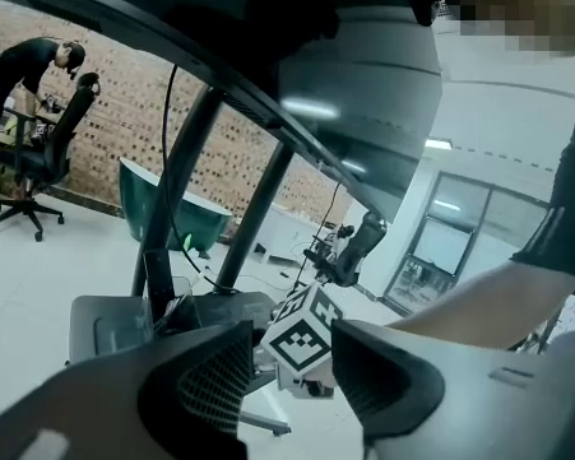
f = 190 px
<question>Tell me the distance between the camera and the point at (232, 144). Measure in cm. Tell me briefly.</question>
<answer>Somewhere near 227cm.</answer>
<question>Tell me the distance between the camera and the point at (287, 213). Measure in cm. Tell me briefly.</question>
<answer>Somewhere near 257cm.</answer>
<question>Tell me the distance between the camera and the point at (264, 108). Measure in cm. Tell me briefly.</question>
<answer>Somewhere near 22cm.</answer>
<question>Tell me the distance between the camera and the point at (459, 161). Measure in cm. Tell me briefly.</question>
<answer>Somewhere near 264cm.</answer>
<question>Tell me the distance between the camera and the point at (121, 309). Measure in cm. Tell me briefly.</question>
<answer>Somewhere near 27cm.</answer>
